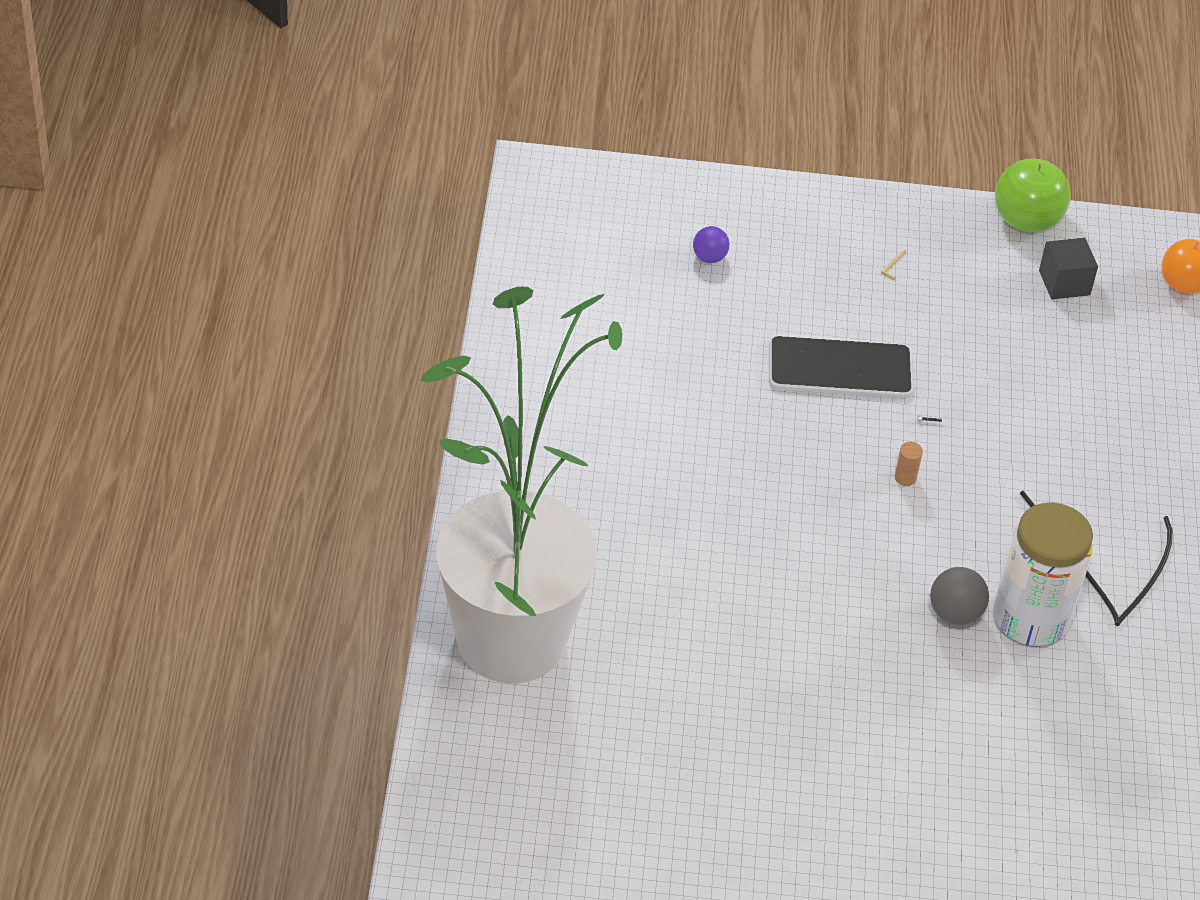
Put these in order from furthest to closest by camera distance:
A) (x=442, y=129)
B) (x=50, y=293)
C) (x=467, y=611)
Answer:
(x=442, y=129)
(x=50, y=293)
(x=467, y=611)

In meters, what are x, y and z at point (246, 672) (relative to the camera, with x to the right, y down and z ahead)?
(-0.439, 0.276, 3.460)

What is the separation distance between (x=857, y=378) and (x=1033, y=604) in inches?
14.56

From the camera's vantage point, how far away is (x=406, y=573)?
11.737 feet

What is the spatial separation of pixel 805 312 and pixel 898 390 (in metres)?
0.147

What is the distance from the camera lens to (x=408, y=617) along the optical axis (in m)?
3.531

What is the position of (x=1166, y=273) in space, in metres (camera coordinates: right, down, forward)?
(0.611, -0.190, 3.006)

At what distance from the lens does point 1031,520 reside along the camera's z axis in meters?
2.622

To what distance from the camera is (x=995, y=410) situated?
9.505 feet

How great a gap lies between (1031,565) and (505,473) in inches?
20.35

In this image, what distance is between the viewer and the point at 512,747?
2.582 m

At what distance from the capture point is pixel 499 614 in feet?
8.256

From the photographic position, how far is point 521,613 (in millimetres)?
2517

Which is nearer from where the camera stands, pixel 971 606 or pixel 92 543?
pixel 971 606

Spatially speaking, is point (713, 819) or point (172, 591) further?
point (172, 591)

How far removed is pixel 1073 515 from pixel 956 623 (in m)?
0.158

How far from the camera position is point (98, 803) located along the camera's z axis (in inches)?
130.73

